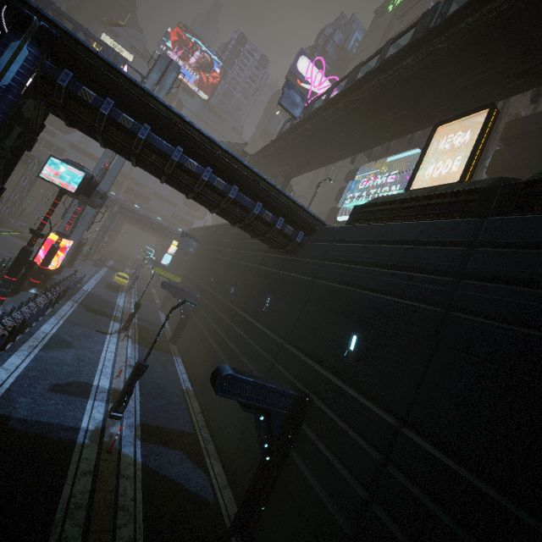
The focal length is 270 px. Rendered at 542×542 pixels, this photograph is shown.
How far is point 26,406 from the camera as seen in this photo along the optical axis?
983 centimetres

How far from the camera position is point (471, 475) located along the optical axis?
17.7 ft

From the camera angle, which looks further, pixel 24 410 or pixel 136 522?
pixel 24 410

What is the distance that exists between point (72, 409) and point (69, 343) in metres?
6.47

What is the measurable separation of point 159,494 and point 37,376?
7.51 metres

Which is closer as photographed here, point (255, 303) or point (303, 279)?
point (303, 279)

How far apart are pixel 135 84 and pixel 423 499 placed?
1463 cm

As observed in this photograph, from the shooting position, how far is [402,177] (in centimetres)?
2623

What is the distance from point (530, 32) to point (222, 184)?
15.4 m

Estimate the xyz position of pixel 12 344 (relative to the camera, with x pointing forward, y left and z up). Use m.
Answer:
(13.05, 12.46, -3.53)

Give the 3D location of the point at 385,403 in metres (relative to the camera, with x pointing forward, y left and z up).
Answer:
(7.51, -3.18, -3.67)

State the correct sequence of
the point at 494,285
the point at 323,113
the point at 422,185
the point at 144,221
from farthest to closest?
the point at 144,221, the point at 422,185, the point at 323,113, the point at 494,285

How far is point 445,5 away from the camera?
15.1 metres

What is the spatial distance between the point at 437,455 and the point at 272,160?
109 ft

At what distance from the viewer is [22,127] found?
35.0 ft

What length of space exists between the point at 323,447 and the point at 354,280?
222 inches

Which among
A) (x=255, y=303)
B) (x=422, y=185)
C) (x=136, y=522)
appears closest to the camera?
(x=136, y=522)

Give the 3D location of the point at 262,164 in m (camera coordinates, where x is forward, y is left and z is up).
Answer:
(35.91, 1.07, 14.08)

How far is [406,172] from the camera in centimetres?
2617

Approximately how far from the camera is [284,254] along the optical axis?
16.0 metres

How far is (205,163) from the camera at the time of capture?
454 inches

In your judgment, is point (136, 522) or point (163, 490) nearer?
point (136, 522)

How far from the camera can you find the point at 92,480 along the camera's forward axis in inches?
328
